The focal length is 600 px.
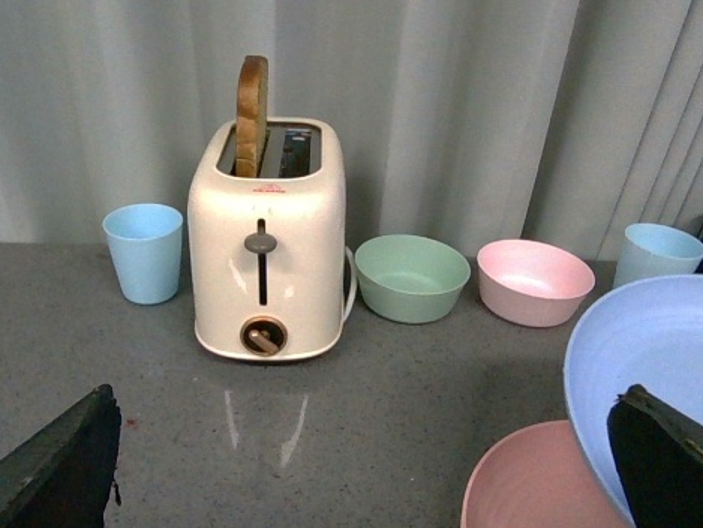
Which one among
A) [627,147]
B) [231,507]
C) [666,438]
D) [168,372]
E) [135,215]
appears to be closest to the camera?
[666,438]

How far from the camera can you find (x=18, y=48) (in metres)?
0.600

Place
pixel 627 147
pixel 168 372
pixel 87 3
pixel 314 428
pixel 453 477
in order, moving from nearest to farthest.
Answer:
pixel 453 477 → pixel 314 428 → pixel 168 372 → pixel 87 3 → pixel 627 147

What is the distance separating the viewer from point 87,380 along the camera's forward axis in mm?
499

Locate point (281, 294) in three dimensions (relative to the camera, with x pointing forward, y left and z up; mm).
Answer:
(485, 58, -25)

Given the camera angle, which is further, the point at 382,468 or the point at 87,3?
the point at 87,3

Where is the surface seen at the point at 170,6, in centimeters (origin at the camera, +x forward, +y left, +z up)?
(59.8, 18.3, 26.0)

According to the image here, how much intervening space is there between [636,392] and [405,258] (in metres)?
0.594

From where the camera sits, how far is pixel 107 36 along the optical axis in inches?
22.48

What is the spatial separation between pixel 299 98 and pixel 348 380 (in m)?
0.317

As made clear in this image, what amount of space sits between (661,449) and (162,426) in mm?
433

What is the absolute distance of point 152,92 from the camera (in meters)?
0.622

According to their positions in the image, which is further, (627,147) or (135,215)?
(627,147)

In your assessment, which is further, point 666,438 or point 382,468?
point 382,468

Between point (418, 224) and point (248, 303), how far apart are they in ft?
1.003

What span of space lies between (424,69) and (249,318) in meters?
0.321

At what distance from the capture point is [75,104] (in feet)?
2.065

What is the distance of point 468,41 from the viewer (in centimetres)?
63.6

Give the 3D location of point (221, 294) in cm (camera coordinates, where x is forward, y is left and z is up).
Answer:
(48.6, 10.7, -2.5)

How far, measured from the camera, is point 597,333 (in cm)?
32.0

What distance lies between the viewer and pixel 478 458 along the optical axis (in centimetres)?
46.3

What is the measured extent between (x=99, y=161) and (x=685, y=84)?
628mm

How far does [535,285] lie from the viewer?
682 mm
